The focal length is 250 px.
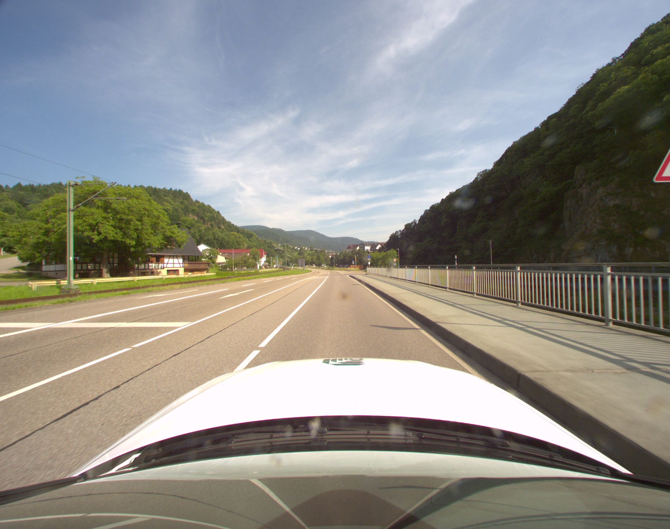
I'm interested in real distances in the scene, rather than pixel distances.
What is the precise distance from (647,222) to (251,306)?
71.5 meters

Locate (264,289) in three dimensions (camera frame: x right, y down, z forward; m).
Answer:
(-5.00, 1.78, 16.73)

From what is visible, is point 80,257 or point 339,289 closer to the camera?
point 339,289

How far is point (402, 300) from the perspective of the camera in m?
9.16

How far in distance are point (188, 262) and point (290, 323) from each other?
4887cm

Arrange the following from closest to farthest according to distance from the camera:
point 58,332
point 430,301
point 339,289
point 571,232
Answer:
point 58,332
point 430,301
point 339,289
point 571,232

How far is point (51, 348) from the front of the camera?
4.79 meters

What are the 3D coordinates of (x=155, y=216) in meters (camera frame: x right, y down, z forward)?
(-23.71, -5.95, 32.22)

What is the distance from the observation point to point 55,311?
8.84 m

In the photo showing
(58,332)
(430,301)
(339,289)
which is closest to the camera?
(58,332)

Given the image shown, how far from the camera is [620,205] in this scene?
171 feet

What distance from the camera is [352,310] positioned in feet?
27.5

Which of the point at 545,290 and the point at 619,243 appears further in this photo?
the point at 619,243

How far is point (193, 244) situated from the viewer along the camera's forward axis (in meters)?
49.9

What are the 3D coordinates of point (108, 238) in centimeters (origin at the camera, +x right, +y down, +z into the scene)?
(-2525, -268, 2743)

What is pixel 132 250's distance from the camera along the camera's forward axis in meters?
31.6

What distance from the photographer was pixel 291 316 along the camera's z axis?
7574mm

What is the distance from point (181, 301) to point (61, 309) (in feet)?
12.2

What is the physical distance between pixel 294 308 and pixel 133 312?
210 inches

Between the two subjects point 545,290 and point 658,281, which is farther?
point 658,281

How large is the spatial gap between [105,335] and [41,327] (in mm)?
2570

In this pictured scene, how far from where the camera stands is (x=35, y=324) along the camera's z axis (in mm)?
6841

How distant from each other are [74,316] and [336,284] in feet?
50.9
